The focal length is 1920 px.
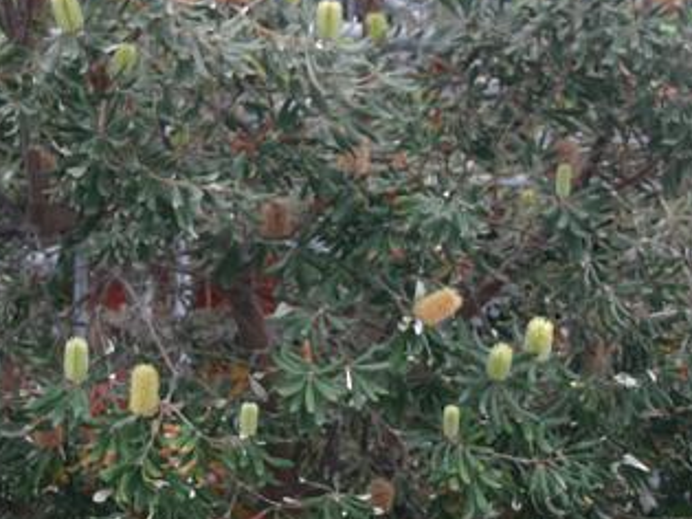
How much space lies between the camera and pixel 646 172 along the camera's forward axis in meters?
6.74

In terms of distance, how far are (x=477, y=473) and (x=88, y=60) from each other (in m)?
1.64

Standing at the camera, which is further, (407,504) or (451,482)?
(407,504)

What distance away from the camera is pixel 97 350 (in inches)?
240

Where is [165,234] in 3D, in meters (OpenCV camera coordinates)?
(-0.54, -0.08, 5.72)

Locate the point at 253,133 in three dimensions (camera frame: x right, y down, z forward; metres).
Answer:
(-0.29, -0.39, 5.95)

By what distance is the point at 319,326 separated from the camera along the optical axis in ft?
18.7

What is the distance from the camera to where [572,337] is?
6401 millimetres

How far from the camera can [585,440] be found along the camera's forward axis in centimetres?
609

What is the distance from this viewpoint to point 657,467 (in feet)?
23.0

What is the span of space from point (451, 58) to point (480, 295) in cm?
82

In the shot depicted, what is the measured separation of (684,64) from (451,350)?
1.30m

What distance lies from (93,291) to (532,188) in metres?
1.56

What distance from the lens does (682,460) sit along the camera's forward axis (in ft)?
23.1

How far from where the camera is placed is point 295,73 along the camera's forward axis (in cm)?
550

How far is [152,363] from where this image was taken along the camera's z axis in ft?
19.8

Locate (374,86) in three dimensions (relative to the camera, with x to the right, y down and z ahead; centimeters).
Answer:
(8, -51, 573)

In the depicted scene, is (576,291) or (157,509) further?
(576,291)

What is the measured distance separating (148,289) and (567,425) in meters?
1.60

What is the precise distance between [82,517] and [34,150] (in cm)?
127

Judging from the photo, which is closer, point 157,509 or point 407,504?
point 157,509
